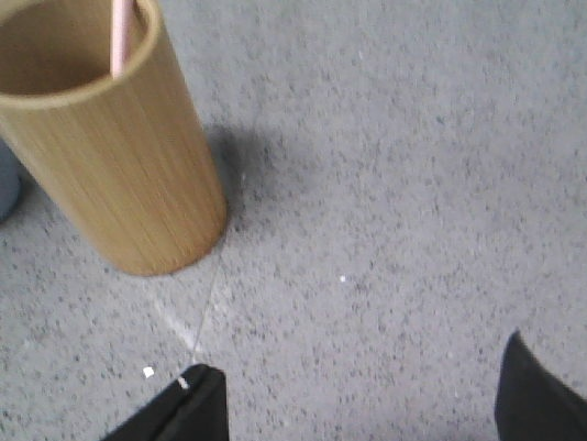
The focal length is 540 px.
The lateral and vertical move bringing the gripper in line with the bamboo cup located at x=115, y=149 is 9.9 cm to the left and 3.2 cm up.
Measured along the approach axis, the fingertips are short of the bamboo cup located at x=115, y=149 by 12.5 cm.
